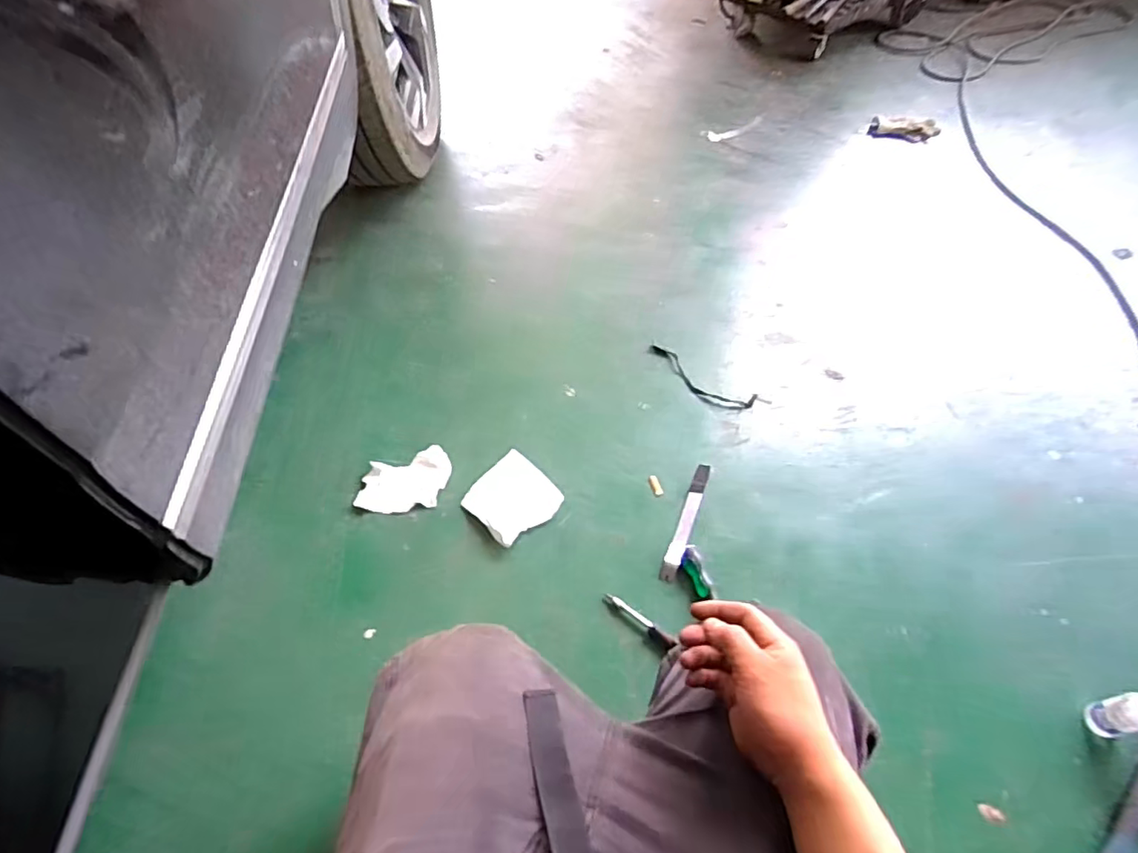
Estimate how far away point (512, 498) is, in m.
1.031
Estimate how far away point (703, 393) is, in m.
1.192
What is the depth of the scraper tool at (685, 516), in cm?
102.0
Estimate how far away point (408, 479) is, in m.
1.058
